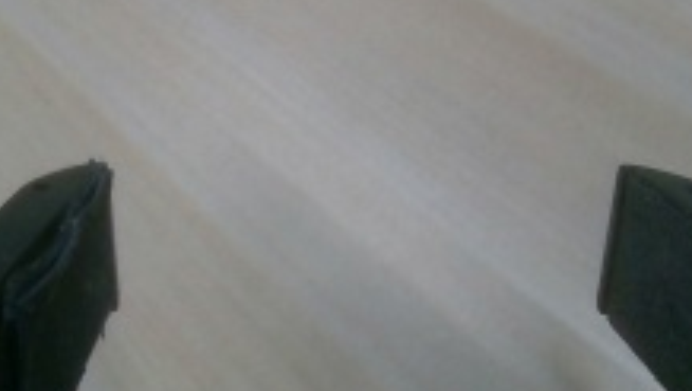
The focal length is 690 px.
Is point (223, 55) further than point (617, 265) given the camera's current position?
Yes

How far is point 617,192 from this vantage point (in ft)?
0.318

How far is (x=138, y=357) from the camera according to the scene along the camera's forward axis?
0.134 metres

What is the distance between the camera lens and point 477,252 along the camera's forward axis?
136mm

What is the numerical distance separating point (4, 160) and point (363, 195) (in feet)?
0.281

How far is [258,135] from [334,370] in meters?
0.054

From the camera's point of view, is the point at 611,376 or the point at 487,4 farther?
the point at 487,4

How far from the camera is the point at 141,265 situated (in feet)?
0.467

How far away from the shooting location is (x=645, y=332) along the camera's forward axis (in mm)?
93

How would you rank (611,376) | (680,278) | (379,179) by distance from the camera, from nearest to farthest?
(680,278)
(611,376)
(379,179)

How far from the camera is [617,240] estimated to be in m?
0.098

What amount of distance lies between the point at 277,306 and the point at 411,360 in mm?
27

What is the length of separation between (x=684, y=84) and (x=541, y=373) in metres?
0.069

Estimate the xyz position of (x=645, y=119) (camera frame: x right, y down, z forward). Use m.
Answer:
(0.061, -0.016, 0.145)

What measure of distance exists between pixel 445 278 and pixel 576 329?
24 mm

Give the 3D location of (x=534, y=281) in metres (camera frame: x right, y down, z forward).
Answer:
(0.035, 0.016, 0.133)

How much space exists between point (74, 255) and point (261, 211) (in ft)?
0.226

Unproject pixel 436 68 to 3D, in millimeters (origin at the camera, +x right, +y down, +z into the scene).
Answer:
(20, -29, 156)

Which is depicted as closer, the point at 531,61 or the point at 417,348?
the point at 417,348

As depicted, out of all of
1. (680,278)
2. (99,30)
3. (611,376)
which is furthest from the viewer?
(99,30)

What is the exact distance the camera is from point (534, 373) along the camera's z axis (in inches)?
4.94

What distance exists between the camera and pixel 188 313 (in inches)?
5.38

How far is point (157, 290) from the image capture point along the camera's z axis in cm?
13.9
